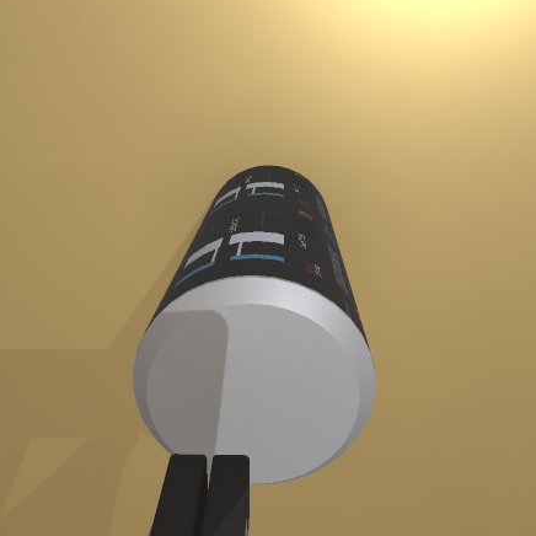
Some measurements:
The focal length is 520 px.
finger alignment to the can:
0.008 metres right, 0.020 metres up
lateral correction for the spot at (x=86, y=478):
left
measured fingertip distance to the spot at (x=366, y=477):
0.216 metres
